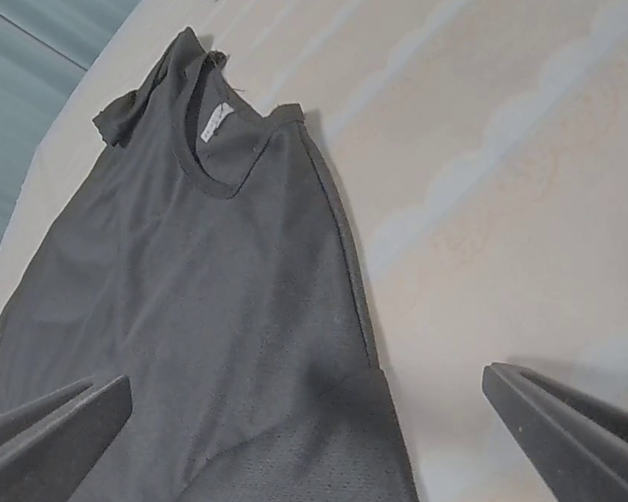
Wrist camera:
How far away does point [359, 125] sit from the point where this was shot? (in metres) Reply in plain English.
0.174 meters.
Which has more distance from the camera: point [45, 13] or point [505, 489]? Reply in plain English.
It's point [45, 13].
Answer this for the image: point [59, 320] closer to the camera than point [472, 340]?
No.
